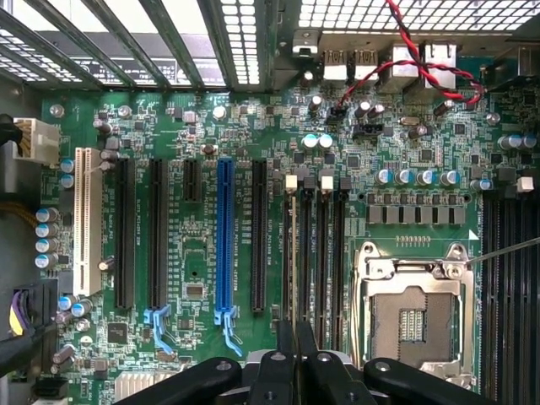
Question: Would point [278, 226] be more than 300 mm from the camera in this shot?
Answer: no

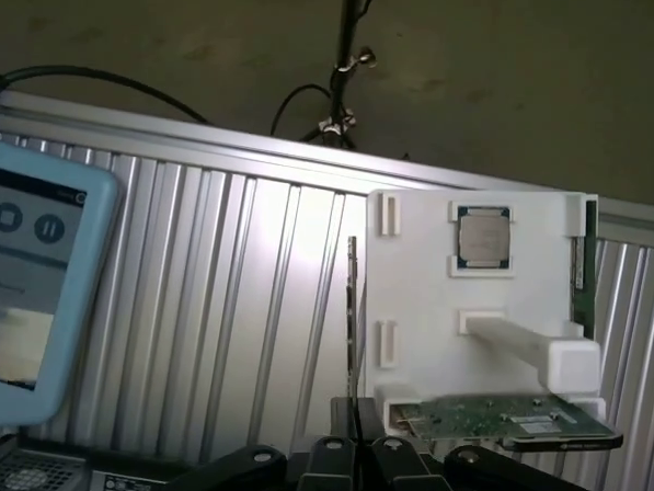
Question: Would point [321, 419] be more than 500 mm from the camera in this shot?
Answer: no

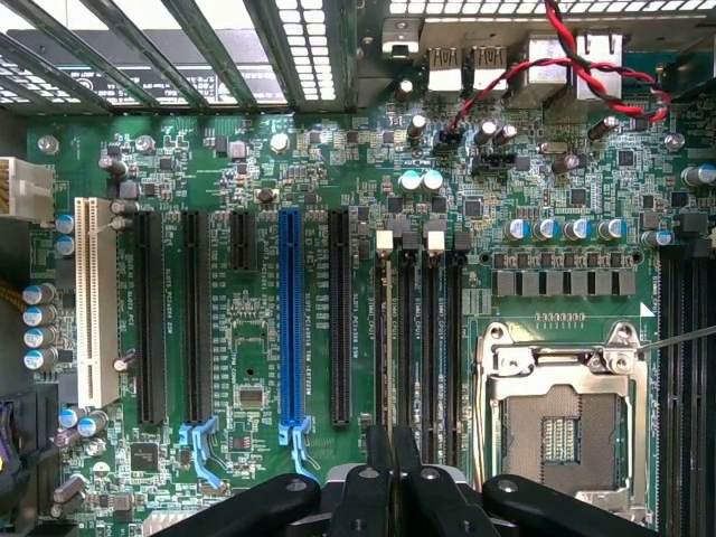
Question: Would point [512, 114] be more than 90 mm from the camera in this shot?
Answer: yes

